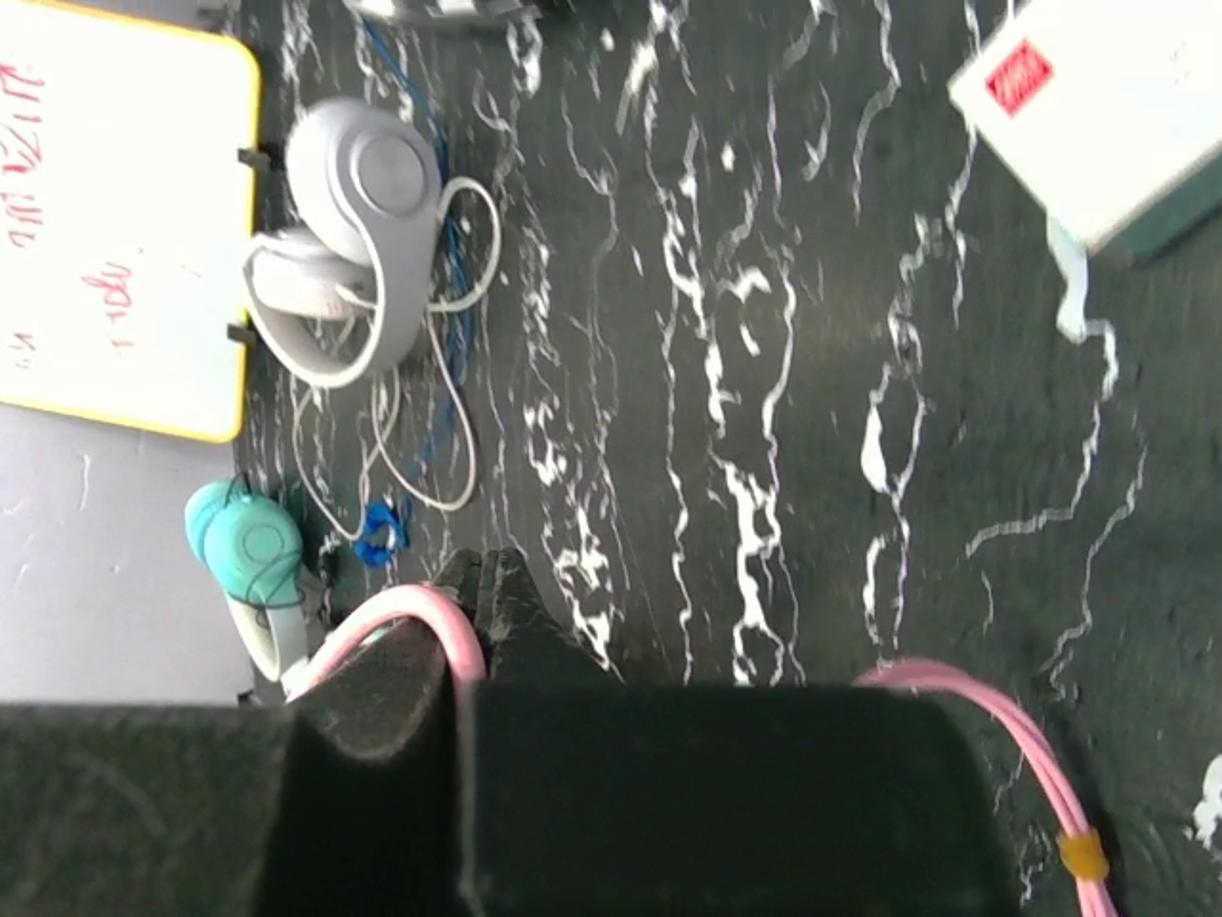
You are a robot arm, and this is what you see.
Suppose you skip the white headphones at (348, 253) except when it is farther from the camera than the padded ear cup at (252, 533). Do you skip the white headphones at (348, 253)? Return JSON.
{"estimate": "yes"}
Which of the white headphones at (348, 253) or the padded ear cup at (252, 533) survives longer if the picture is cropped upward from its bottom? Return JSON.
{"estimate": "the white headphones"}
